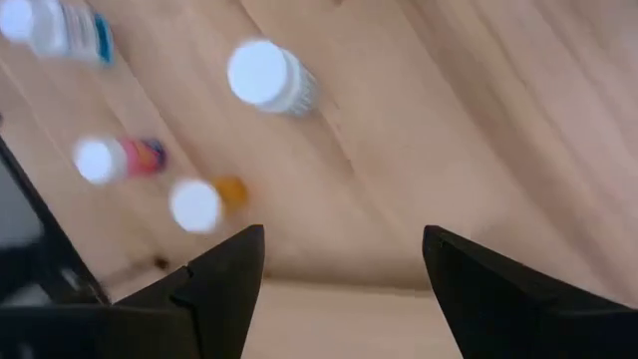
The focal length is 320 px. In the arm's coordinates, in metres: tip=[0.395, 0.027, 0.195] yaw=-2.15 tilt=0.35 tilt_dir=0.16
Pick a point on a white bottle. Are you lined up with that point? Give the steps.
White bottle: at (63, 30)
Spot straight below the gripper: (379, 180)
Error right in the image ~ -0.275 m
Error up in the image ~ 0.135 m
Image right, in the arm's axes = (cos(yaw), sin(yaw)) = (cos(-2.15), sin(-2.15)) = (-0.547, -0.837)
Image up, in the arm's axes = (-sin(yaw), cos(yaw)) = (0.837, -0.547)
Move = error right * image right + error up * image up = -0.275 * (-0.547, -0.837) + 0.135 * (0.837, -0.547) = (0.263, 0.156) m
Goal = tip + move = (0.395, 0.027) + (0.263, 0.156) = (0.658, 0.183) m
Distance to move = sqrt(0.263**2 + 0.156**2) = 0.306 m
Lined up (within 0.02 m)? 0.306 >= 0.02, so no
